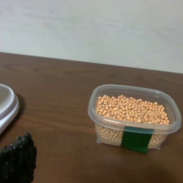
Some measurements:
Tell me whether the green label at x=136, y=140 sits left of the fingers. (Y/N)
N.
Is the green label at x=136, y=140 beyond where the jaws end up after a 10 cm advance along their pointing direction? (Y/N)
Y.
